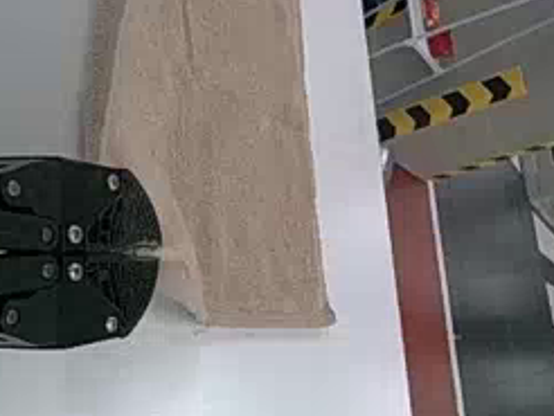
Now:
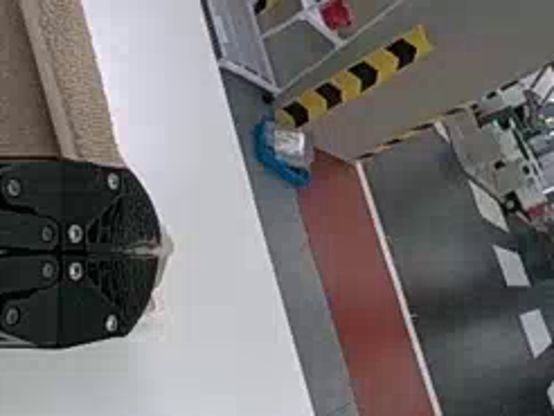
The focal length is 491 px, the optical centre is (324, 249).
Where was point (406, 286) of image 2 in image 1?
[454, 307]
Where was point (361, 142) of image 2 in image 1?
[438, 164]
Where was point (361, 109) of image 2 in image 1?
[446, 134]
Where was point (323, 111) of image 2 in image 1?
[409, 130]
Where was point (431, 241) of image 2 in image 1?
[485, 268]
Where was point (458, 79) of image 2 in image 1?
[546, 121]
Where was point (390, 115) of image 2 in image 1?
[472, 144]
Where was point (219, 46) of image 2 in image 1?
hidden
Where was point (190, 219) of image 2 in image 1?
[353, 250]
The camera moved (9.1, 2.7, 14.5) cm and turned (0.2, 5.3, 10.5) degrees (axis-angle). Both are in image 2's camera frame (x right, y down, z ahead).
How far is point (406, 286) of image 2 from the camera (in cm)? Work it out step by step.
In image 1: (454, 307)
Lens distortion: small
Without the rotation = (454, 307) rotated by (-0.2, -5.3, -10.5) degrees = (415, 287)
Shift in x = 415 - 406 = 9 px, too small to triangulate
Estimated depth ~ 322.7 cm
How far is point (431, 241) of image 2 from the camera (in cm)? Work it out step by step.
In image 1: (485, 268)
Lens distortion: small
Without the rotation = (485, 268) rotated by (-0.2, -5.3, -10.5) degrees = (437, 244)
Shift in x = 437 - 431 = 6 px, too small to triangulate
Estimated depth ~ 409.3 cm
